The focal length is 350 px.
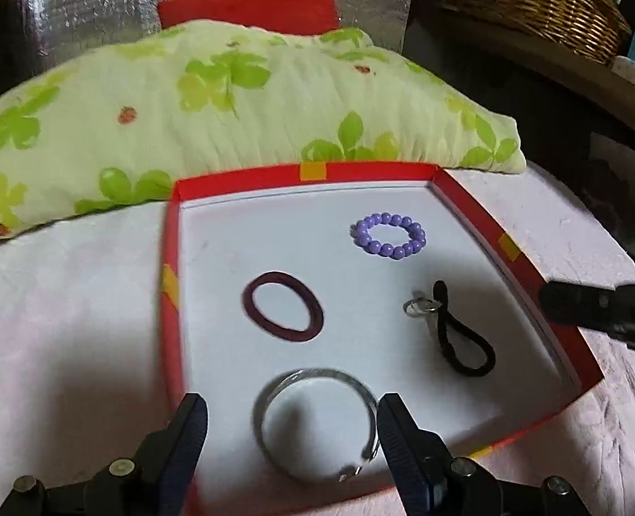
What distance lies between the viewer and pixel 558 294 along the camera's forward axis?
0.142m

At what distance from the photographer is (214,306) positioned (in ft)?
0.695

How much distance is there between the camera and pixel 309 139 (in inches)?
13.23

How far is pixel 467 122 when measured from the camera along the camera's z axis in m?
0.399

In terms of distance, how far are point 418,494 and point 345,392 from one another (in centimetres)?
11.3

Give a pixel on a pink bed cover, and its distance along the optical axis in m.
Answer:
[7,375], 0.152 m

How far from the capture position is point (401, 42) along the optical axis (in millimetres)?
806

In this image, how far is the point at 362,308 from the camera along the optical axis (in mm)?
222

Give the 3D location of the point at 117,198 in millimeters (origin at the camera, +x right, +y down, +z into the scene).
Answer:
(-185, -63, 285)

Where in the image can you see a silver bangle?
[272,393]

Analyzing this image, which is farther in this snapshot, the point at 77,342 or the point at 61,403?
the point at 77,342

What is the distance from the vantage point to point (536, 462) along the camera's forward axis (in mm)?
152

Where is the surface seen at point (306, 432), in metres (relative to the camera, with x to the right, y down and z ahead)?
(-0.005, 0.087, 0.158)

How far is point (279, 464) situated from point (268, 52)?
1.377 feet

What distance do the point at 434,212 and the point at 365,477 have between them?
25.4cm

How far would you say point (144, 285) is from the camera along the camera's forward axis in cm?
22.7

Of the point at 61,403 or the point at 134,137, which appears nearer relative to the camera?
the point at 61,403

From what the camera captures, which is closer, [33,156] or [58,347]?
[58,347]

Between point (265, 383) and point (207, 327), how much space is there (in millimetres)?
52

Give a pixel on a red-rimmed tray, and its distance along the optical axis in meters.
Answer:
(515,258), 0.260 meters
